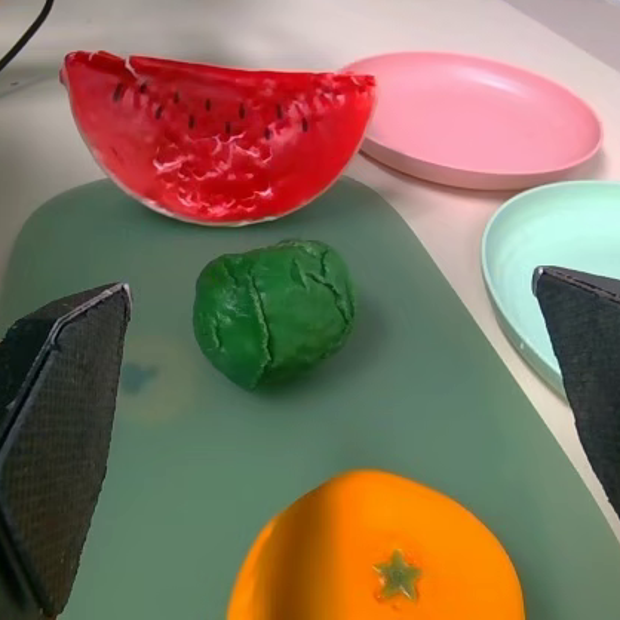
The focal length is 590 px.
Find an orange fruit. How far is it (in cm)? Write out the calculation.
Pixel: (374, 546)
Endpoints: (254, 545), (500, 545)
Size in pixels = 500 - 254 = 246 px
True size ≈ 6.5 cm
Distance from the camera = focal length · true size / size in pixels = 590 · 6.5 / 246 = 15.6 cm
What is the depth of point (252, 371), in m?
0.211
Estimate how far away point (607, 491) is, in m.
0.081
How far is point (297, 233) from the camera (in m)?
0.329
